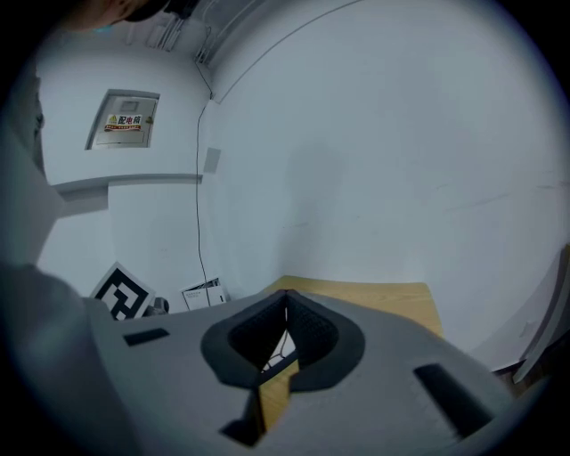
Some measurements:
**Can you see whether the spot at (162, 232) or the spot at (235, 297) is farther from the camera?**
The spot at (235, 297).

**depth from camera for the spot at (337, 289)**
44.0 cm.

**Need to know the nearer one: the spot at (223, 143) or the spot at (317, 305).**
The spot at (317, 305).

